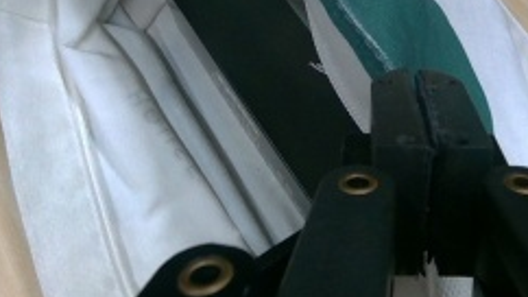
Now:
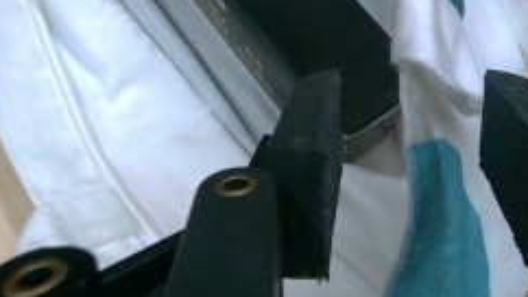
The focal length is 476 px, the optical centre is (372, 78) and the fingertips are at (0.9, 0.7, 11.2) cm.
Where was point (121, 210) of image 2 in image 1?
out of view
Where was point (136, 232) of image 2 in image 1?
out of view
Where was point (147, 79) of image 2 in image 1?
[181, 200]
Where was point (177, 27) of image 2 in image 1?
[213, 143]
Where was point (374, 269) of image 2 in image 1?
out of view
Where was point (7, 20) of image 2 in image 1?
[54, 138]
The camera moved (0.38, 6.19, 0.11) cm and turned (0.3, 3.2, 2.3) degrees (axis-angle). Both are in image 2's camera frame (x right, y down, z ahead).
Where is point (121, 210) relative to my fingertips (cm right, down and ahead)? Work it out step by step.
In image 1: out of view, so can't triangulate
Depth by eye ≈ 18.1 cm
Right of the camera = (x - centre x) · depth / focal length = (121 - 372) · 18.1 / 476 = -9.5 cm
Down from the camera = (y - centre y) · depth / focal length = (210 - 78) · 18.1 / 476 = 5.0 cm
From the fingertips = (right, down, depth) - fingertips = (-9.5, 5.0, 18.1) - (0.9, 0.7, 11.2) = (-10.4, 4.3, 6.9) cm
Would closing now pinch that exact spot? no
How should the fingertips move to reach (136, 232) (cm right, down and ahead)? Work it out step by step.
In image 1: out of view, so can't triangulate
Depth by eye ≈ 17.8 cm
Right of the camera = (x - centre x) · depth / focal length = (136 - 372) · 17.8 / 476 = -8.8 cm
Down from the camera = (y - centre y) · depth / focal length = (232 - 78) · 17.8 / 476 = 5.8 cm
From the fingertips = (right, down, depth) - fingertips = (-8.8, 5.8, 17.8) - (0.9, 0.7, 11.2) = (-9.7, 5.1, 6.6) cm
Would closing now pinch that exact spot? no
